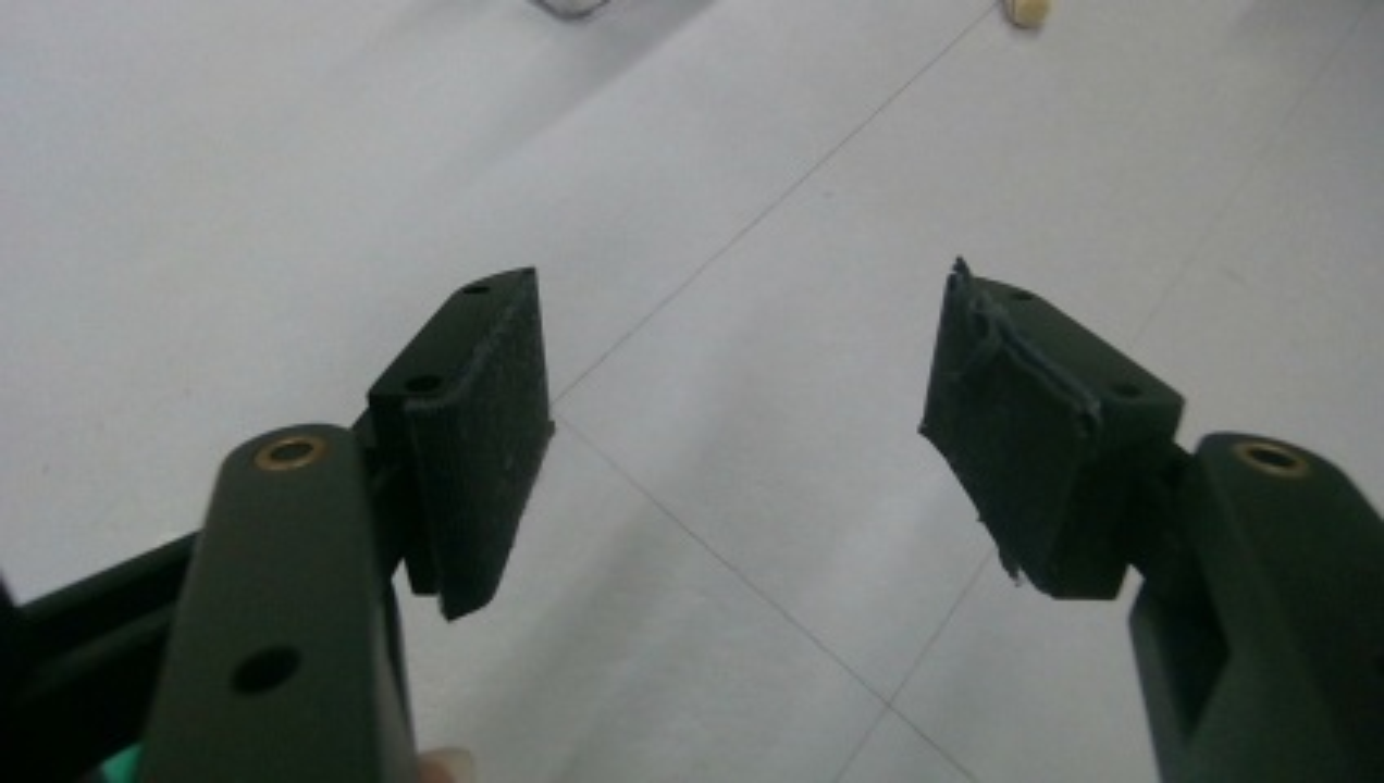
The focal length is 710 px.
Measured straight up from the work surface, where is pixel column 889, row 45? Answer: roughly 0.000 m
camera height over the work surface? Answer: roughly 0.144 m
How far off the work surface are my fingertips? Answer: roughly 0.051 m
